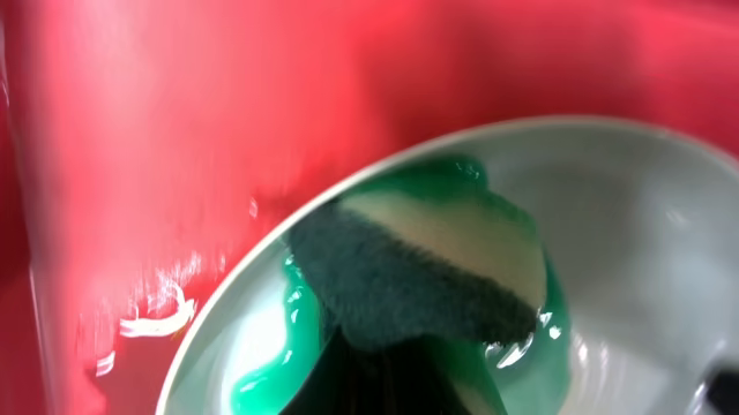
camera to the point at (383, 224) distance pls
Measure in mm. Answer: 83 mm
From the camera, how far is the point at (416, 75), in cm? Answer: 8.9 cm
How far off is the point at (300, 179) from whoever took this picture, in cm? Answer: 9.3 cm
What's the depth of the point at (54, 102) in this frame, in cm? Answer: 8.0 cm
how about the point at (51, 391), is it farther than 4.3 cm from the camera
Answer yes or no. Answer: yes
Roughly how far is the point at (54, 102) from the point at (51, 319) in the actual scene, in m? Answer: 0.056 m
